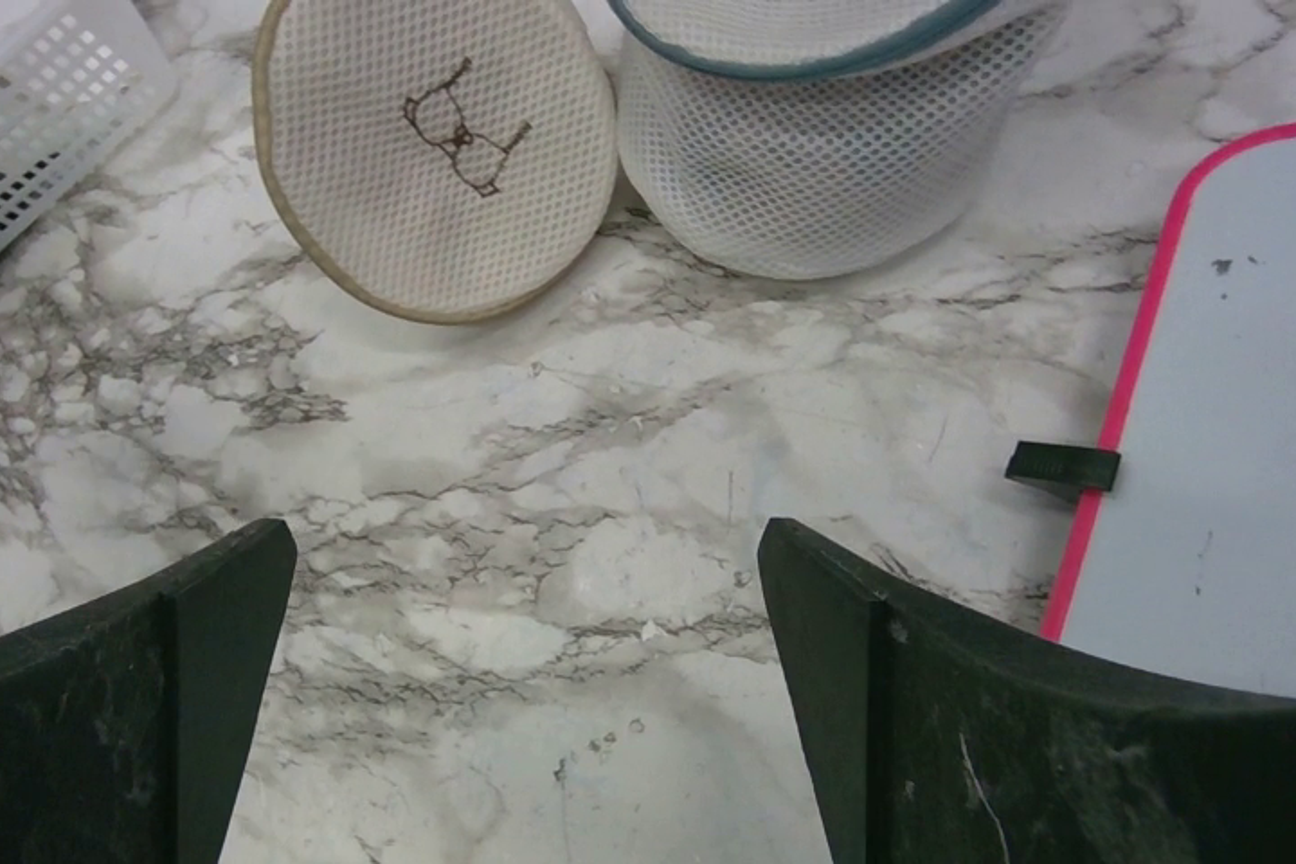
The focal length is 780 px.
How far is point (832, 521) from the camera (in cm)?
30.8
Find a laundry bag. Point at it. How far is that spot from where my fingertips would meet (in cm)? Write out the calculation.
Where the fingertips would meet: pixel (520, 534), depth ≈ 14.9 cm
Laundry bag: pixel (812, 108), depth ≈ 27.8 cm
Forward = object depth - fingertip depth = 27.8 - 14.9 = 12.9 cm
Right of the fingertips ≈ 9.9 cm
Down from the fingertips ≈ -13.6 cm
Distance = √(forward² + right² + down²) = √(12.9² + 9.9² + (-13.6)²) = 21.2 cm
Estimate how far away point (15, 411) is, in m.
0.48
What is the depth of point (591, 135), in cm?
34.9
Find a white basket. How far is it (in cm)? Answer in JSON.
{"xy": [71, 81], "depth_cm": 47.3}
